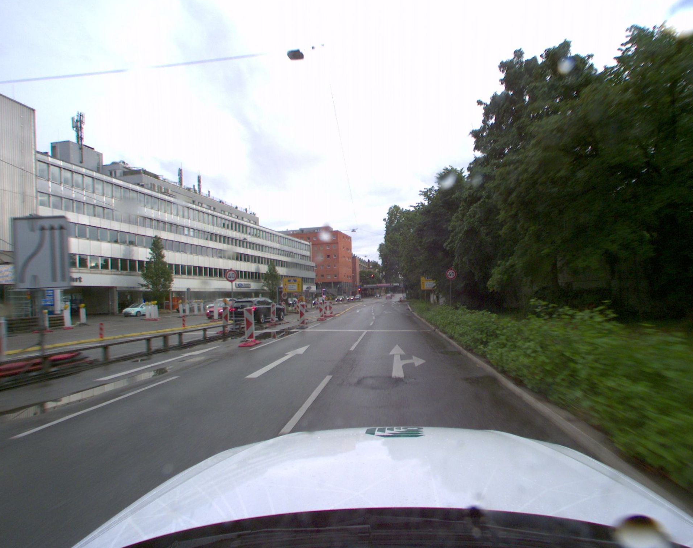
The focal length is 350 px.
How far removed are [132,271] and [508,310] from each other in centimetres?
5869

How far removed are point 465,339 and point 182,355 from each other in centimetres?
785

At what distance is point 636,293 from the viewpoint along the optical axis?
1316 centimetres

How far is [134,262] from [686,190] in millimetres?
59979

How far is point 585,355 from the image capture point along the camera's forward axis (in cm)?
364

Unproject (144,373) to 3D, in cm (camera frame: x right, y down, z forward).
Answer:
(-424, 212, 809)

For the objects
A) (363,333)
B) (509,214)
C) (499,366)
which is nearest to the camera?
(499,366)

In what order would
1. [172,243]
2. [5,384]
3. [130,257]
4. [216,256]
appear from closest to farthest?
1. [5,384]
2. [130,257]
3. [172,243]
4. [216,256]

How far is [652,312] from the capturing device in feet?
40.3

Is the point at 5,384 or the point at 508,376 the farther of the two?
the point at 5,384

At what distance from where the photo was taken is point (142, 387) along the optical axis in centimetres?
675

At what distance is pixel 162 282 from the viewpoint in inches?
1957

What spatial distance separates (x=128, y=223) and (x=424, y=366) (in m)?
58.8

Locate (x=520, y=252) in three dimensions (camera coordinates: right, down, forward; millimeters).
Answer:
(5037, -614, 9556)

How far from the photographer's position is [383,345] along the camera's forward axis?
11.1m

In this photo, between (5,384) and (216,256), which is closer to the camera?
(5,384)

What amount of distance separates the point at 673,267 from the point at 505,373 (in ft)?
21.3

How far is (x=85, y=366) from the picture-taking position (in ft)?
29.6

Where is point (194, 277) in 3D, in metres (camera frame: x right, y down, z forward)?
(-24.16, 0.69, 61.32)

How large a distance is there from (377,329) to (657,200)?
12181 millimetres

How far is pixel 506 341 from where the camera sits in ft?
22.6

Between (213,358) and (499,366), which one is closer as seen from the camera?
(499,366)

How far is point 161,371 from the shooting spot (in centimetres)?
809
